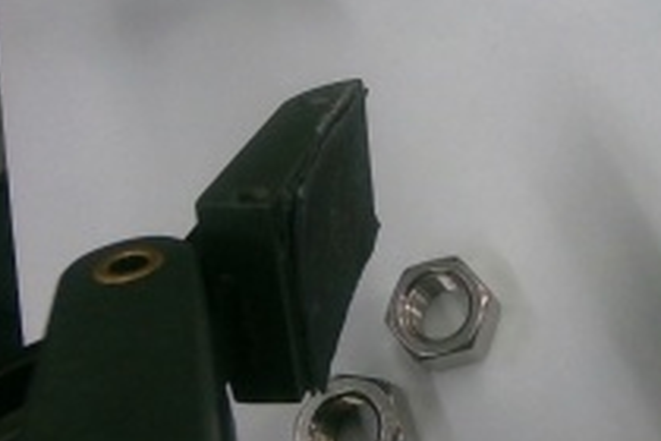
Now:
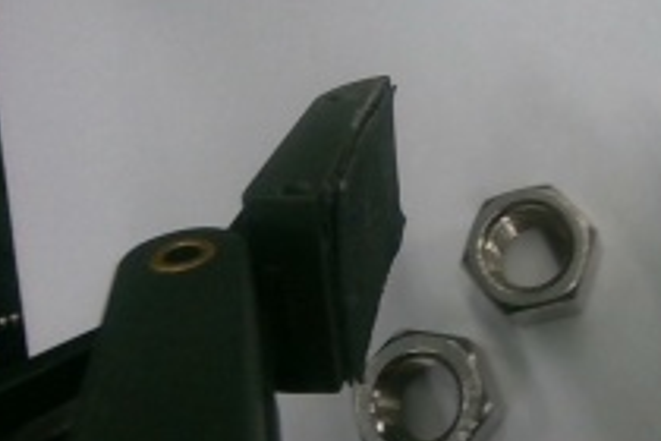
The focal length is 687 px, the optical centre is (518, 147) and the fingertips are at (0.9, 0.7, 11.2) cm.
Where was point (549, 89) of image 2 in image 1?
[465, 176]
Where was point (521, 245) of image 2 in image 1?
[434, 305]
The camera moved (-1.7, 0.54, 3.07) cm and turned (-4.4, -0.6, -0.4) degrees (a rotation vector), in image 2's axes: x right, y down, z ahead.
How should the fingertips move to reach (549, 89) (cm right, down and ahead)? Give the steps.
Same point in image 1: (465, 176)
Lens distortion: small
With the camera's turn undone = (465, 176) rotated by (4.4, 0.6, 0.4) degrees = (472, 123)
Shift in x = 472 - 549 = -77 px
Pixels from centre = 472 - 518 = -46 px
Depth = (focal length * move right - pixels from centre * move ahead) / shift = (687 * (-1.7) - (-46) * 3.07) / (-77) = (-1167.9 - (-141.22)) / (-77) = -1026.68 / (-77) = 13.3 cm
Right of the camera = (x - centre x) * depth / focal length = (549 - 518) * 13.3 / 687 = 0.6 cm
Down from the camera = (y - centre y) * depth / focal length = (89 - 147) * 13.3 / 687 = -1.1 cm
From the fingertips = (right, down, depth) - fingertips = (0.6, -1.1, 13.3) - (0.9, 0.7, 11.2) = (-0.3, -1.8, 2.1) cm
Between the fingers? no
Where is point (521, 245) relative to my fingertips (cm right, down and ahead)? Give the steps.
Same point in image 1: (434, 305)
Lens distortion: small
With the camera's turn undone = (434, 305) rotated by (4.4, 0.6, 0.4) degrees = (442, 250)
Shift in x = 442 - 521 = -79 px
Pixels from centre = 442 - 518 = -76 px
Depth = (focal length * move right - pixels from centre * move ahead) / shift = (687 * (-1.7) - (-76) * 3.07) / (-79) = (-1167.9 - (-233.32)) / (-79) = -934.58 / (-79) = 11.8 cm
Right of the camera = (x - centre x) * depth / focal length = (521 - 518) * 11.8 / 687 = 0.1 cm
Down from the camera = (y - centre y) * depth / focal length = (245 - 147) * 11.8 / 687 = 1.7 cm
From the fingertips = (right, down, depth) - fingertips = (0.1, 1.7, 11.8) - (0.9, 0.7, 11.2) = (-0.8, 1.0, 0.6) cm
Between the fingers? maybe
